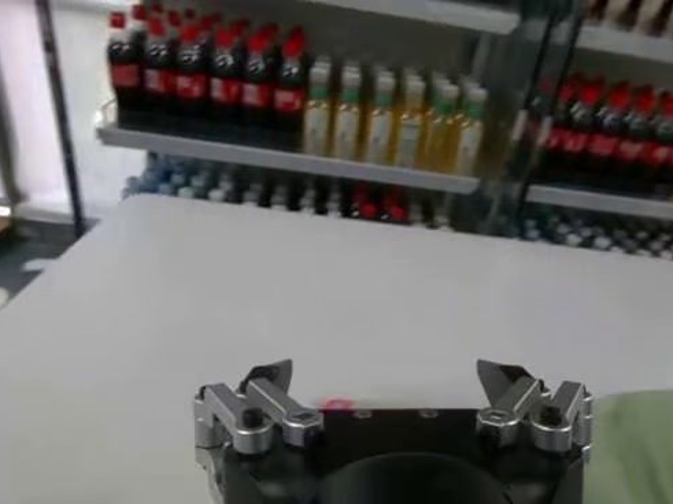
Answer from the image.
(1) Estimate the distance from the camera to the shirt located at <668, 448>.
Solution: Roughly 35.0 cm
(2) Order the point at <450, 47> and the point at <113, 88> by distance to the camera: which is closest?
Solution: The point at <113, 88>
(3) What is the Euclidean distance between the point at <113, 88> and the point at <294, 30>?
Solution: Roughly 44.2 cm
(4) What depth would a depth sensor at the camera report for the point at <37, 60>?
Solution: Roughly 159.9 cm
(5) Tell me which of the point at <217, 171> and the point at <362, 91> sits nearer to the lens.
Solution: The point at <362, 91>
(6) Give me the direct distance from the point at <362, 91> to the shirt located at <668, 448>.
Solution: Roughly 90.0 cm
